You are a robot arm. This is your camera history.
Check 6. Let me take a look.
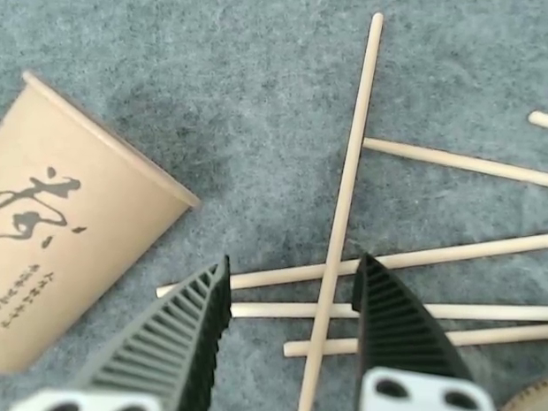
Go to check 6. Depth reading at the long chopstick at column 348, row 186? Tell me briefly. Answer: It's 17.9 cm away.
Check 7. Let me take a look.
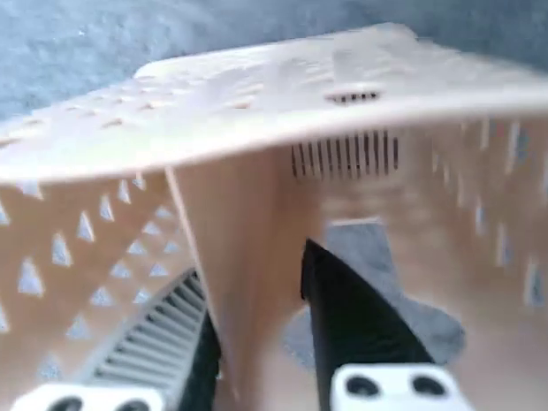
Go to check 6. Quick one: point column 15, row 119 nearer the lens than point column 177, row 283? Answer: Yes.
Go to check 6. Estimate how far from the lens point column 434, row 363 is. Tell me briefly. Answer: Roughly 8.4 cm.
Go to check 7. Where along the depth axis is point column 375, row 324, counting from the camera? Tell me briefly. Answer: Roughly 9.7 cm from the viewpoint.
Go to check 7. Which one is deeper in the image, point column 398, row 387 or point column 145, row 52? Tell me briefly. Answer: Point column 145, row 52 is the farther one.
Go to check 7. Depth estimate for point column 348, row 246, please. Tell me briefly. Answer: That's 22.1 cm.
